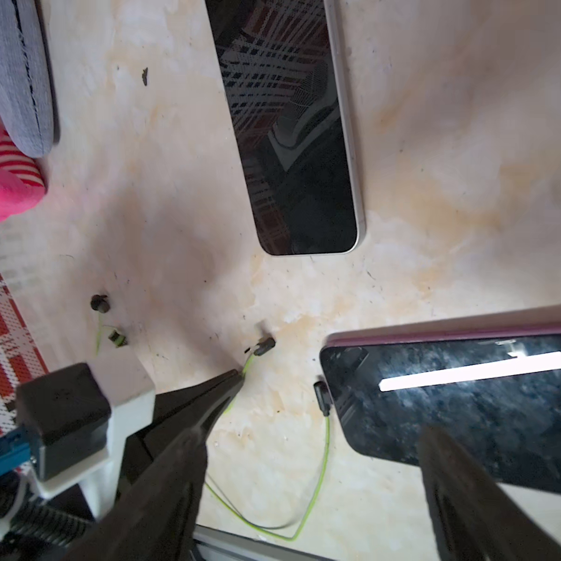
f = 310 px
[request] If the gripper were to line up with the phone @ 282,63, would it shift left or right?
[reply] Left.
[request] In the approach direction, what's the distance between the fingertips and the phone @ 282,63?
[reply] 12.2 centimetres.
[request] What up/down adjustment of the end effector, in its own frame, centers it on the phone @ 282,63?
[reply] 10.6 centimetres up.
